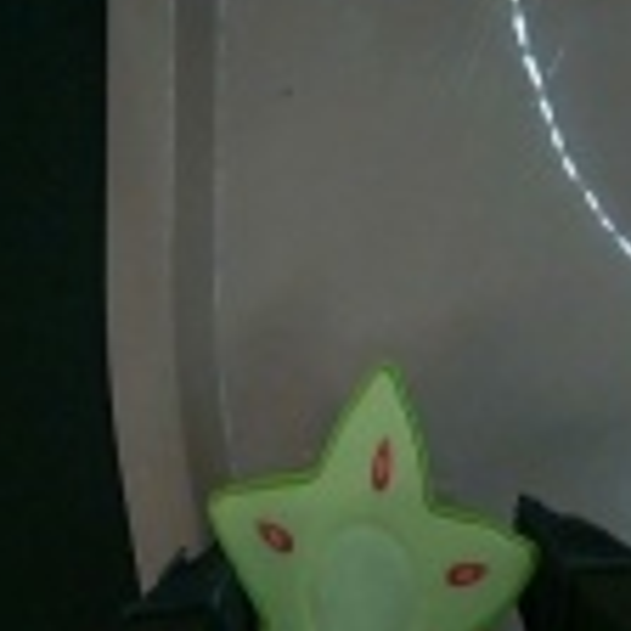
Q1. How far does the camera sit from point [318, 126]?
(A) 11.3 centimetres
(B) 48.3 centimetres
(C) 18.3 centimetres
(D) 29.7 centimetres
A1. C

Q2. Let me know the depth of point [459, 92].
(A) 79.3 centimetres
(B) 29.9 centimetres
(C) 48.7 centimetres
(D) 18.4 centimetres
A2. D

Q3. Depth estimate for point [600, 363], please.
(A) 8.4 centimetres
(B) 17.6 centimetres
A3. B

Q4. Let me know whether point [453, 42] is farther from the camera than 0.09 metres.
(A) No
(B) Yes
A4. B

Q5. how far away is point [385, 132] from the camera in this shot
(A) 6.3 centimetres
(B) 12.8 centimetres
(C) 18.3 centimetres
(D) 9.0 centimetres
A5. C

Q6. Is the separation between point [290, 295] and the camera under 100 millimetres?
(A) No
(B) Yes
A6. A

